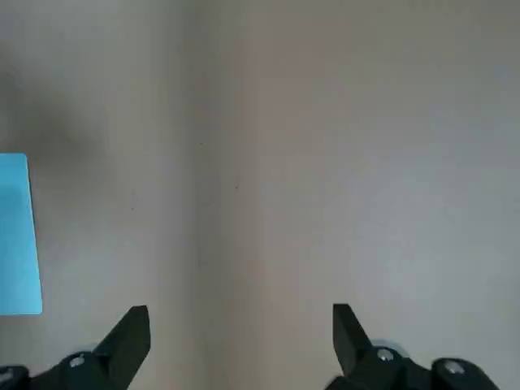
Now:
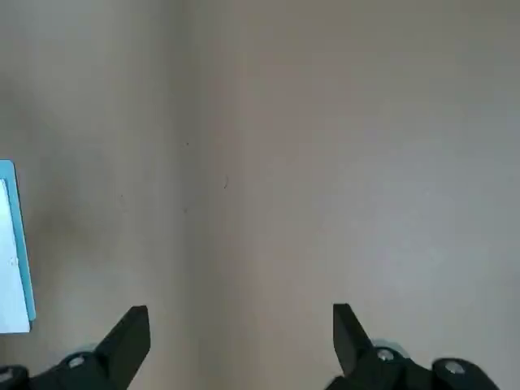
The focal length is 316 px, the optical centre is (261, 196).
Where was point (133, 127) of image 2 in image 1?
[147, 125]
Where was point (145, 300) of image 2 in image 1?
[153, 297]
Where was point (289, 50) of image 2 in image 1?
[305, 54]
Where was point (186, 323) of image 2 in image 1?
[193, 322]
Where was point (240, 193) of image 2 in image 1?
[251, 194]
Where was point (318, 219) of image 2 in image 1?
[327, 223]
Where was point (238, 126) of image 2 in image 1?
[252, 127]
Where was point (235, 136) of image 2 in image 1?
[248, 138]
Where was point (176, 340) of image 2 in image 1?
[182, 338]
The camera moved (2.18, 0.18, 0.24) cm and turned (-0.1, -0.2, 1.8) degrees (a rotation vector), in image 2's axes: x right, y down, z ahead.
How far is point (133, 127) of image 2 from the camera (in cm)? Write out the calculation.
In image 1: (147, 125)
Lens distortion: small
With the camera's turn undone = (147, 125) rotated by (0.1, 0.2, -1.8) degrees = (146, 128)
Parallax in x = 146 - 133 = 13 px
Pixels from centre = 146 - 261 = -115 px
Depth = (focal length × move right - pixels from centre × move ahead) / parallax = (316 × 2.18 - (-115) × 0.24) / 13 = (688.88 - (-27.6)) / 13 = 716.48 / 13 = 55.1 cm
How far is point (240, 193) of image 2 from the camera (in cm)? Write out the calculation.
In image 1: (251, 194)
Lens distortion: small
With the camera's turn undone = (251, 194) rotated by (0.1, 0.2, -1.8) degrees = (252, 194)
Parallax in x = 252 - 240 = 12 px
Pixels from centre = 252 - 261 = -9 px
Depth = (focal length × move right - pixels from centre × move ahead) / parallax = (316 × 2.18 - (-9) × 0.24) / 12 = (688.88 - (-2.16)) / 12 = 691.04 / 12 = 57.6 cm
